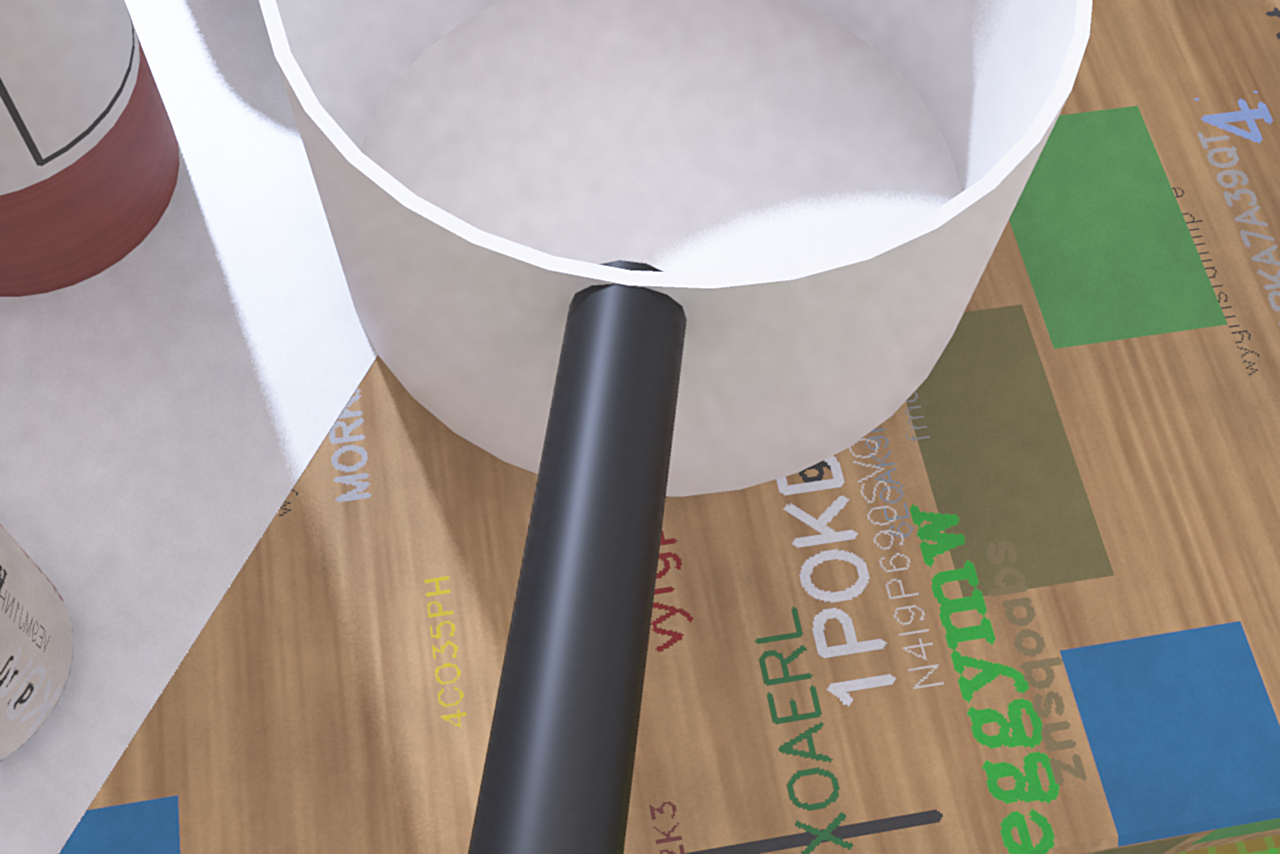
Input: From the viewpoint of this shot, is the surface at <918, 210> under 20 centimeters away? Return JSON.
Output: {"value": false}
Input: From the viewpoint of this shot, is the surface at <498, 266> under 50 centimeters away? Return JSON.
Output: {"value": true}
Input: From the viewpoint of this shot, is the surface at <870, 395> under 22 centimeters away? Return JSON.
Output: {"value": false}
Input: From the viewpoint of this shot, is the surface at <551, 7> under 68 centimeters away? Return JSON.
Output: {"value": true}
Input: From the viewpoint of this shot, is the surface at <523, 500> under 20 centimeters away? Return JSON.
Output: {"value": false}
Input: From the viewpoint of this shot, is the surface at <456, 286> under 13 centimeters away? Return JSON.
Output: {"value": false}
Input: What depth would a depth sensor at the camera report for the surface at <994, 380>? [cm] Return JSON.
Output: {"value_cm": 37.0}
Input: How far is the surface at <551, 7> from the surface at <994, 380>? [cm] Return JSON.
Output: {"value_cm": 16.0}
